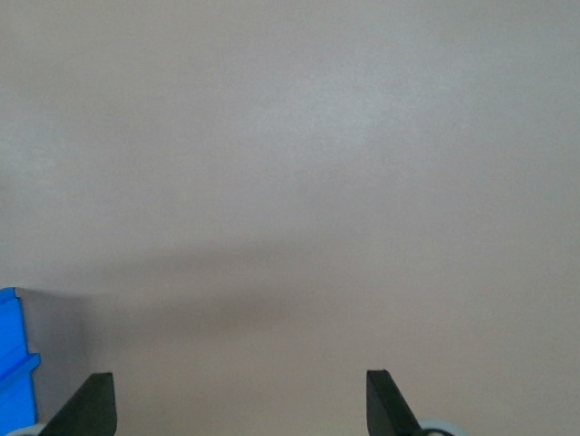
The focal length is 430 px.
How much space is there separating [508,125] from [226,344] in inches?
21.92

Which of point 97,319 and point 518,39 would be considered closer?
point 518,39

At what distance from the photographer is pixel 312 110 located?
0.65 meters

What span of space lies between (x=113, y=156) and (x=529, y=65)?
0.65m

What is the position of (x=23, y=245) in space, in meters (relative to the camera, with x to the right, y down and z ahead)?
(-0.437, 0.045, 0.676)

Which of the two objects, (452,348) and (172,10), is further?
(452,348)

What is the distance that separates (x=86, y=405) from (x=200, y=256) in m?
0.56

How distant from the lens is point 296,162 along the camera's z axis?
661 millimetres

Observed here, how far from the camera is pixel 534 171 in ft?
2.17

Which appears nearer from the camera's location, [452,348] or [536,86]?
[536,86]

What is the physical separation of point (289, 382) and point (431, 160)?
42.2 cm

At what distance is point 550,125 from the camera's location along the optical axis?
0.66 m

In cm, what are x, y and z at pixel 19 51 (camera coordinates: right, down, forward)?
(-42.0, -25.9, 64.0)

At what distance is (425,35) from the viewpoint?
2.097 ft

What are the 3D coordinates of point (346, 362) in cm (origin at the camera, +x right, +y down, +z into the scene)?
(9.2, 23.6, 69.8)

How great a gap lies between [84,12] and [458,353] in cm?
79.2

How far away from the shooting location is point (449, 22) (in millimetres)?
637

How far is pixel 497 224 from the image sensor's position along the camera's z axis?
2.205 feet

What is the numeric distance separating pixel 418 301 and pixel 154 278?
42.5cm

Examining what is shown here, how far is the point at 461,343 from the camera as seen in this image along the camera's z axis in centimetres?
69.5

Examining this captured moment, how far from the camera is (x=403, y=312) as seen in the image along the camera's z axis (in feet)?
2.26
